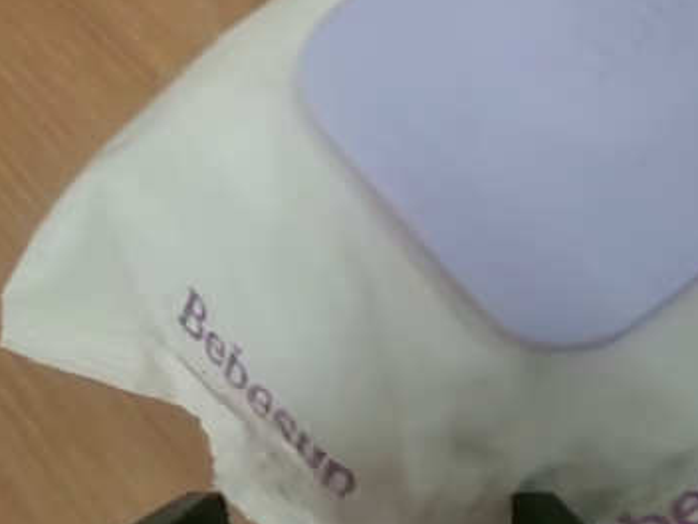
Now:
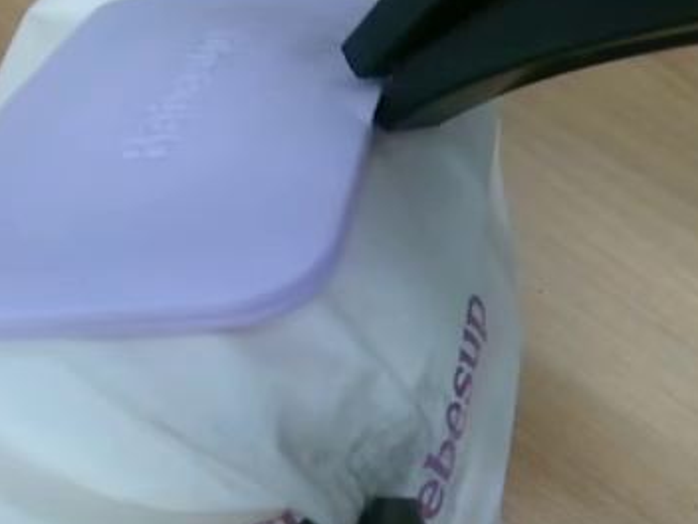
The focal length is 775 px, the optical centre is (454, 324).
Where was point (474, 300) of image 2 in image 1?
moved
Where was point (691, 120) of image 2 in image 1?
out of view
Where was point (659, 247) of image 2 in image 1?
out of view
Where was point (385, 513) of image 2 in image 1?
on the gripper
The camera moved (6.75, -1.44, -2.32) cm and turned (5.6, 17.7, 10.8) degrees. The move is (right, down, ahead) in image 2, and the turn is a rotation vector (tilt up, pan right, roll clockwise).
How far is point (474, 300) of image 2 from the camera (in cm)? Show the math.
Match in image 1: it moved, so can't triangulate
Depth ≈ 14.7 cm
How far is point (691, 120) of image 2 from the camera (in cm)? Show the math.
Match in image 1: out of view, so can't triangulate
Depth ≈ 27.5 cm
